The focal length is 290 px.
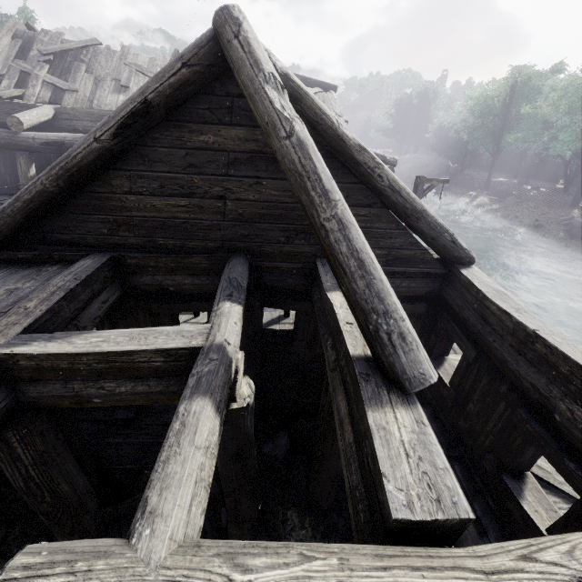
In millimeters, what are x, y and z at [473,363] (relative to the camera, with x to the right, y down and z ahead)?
(3106, 1232, 4957)

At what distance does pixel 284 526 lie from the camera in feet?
19.0

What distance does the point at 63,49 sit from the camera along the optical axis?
39.1 ft

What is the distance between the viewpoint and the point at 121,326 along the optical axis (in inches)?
231

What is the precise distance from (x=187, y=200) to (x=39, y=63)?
12.9 m

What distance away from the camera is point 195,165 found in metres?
4.51

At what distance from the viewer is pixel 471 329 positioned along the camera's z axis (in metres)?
4.85

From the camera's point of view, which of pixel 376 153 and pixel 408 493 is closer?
pixel 408 493

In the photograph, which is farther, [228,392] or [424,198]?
[424,198]

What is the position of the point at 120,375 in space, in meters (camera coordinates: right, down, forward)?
(-1.76, 0.87, 3.01)

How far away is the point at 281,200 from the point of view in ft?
15.8

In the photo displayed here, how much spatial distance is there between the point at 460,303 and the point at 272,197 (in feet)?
12.3

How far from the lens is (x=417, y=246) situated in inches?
207

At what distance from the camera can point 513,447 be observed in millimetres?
4066

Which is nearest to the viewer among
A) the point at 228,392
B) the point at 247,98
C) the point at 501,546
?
the point at 501,546

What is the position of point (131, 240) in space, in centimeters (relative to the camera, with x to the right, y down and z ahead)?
(-275, -87, 501)

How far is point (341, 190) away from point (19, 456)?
17.7 feet

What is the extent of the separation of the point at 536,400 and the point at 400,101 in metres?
56.9

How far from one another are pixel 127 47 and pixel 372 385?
1781 centimetres

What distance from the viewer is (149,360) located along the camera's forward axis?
2.93m

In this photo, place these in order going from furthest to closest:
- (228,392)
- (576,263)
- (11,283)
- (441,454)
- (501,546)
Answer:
1. (576,263)
2. (11,283)
3. (228,392)
4. (441,454)
5. (501,546)

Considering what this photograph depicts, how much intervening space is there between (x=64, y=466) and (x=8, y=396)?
1411 millimetres

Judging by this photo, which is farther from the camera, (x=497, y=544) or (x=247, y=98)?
(x=247, y=98)
